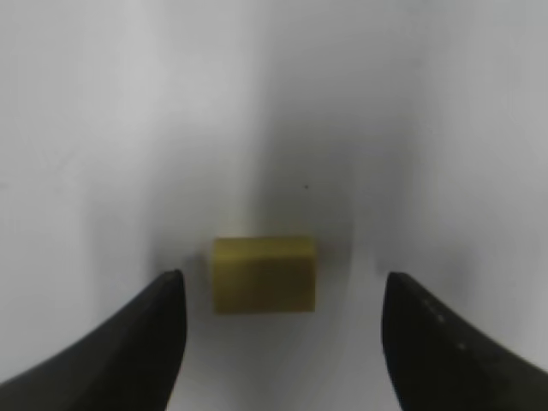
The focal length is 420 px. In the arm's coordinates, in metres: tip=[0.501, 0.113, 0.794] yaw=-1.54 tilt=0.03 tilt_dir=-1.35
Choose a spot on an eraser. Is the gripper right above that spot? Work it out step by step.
Eraser: pixel (263, 274)
Where the gripper would land: (282, 298)
Gap right in the image ≈ -0.006 m
Gap up in the image ≈ 0.008 m
Image right, in the arm's axes = (cos(yaw), sin(yaw)) = (cos(-1.54), sin(-1.54)) = (0.031, -1.000)
Image up, in the arm's axes = (-sin(yaw), cos(yaw)) = (1.000, 0.031)
Move = gap right × image right + gap up × image up = -0.006 × (0.031, -1.000) + 0.008 × (1.000, 0.031) = (0.008, 0.006) m
Goal = tip + move = (0.501, 0.113) + (0.008, 0.006) = (0.509, 0.119) m
Length of the move = √(0.008² + 0.006²) = 0.010 m
Lined up (within 0.02 m)? 0.010 < 0.02, so yes
